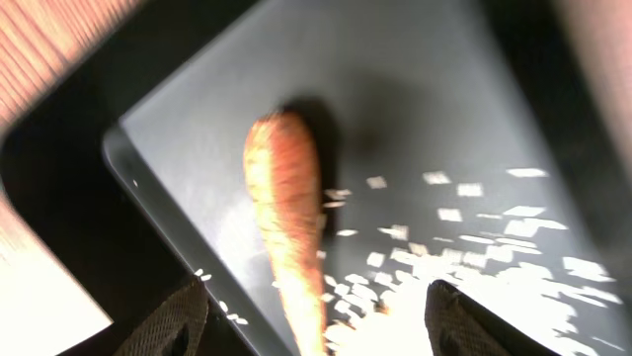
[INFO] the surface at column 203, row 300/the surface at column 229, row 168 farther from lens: the surface at column 229, row 168
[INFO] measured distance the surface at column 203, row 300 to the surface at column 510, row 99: 122 millimeters
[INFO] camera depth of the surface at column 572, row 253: 126 millimeters
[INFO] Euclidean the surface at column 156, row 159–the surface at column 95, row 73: 42 millimeters
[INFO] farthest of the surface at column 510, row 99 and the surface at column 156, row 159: the surface at column 156, row 159
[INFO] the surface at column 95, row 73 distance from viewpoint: 131 millimeters
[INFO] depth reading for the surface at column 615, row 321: 132 millimeters
